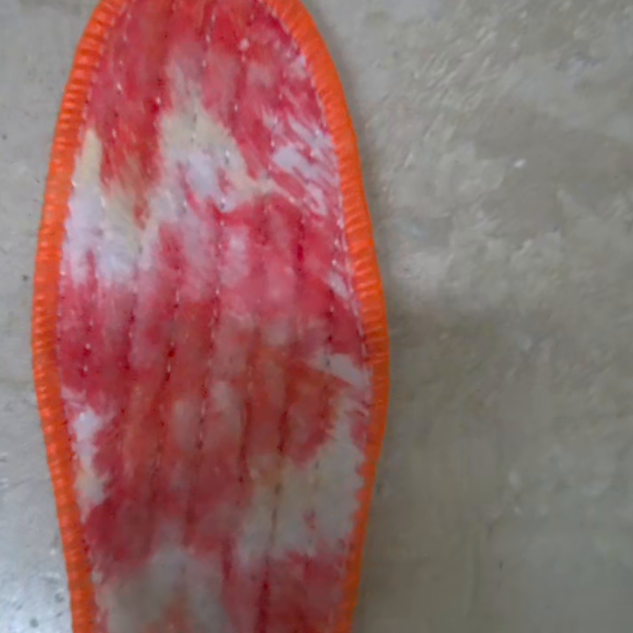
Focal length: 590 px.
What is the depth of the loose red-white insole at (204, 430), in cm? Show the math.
Real size ≈ 6.3 cm
Endpoints: (65, 432), (369, 428)
Apparent size = √((369 - 65)² + (432 - 428)²) = 304 px
Distance = focal length × real size / apparent size = 590 × 6.3 / 304 = 12.2 cm
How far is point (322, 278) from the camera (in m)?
0.122
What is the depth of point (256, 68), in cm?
12.3
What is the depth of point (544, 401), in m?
0.127
